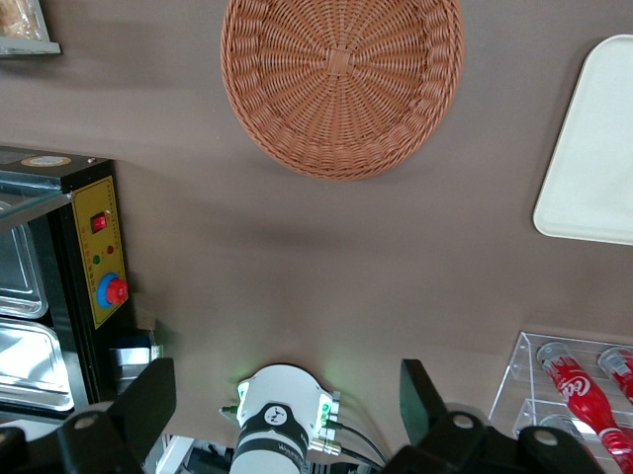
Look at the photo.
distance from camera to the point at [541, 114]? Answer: 510 millimetres.
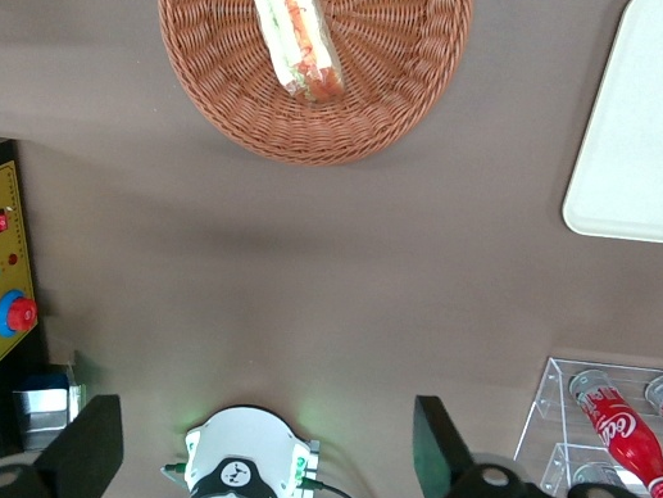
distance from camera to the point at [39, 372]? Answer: 688 millimetres.
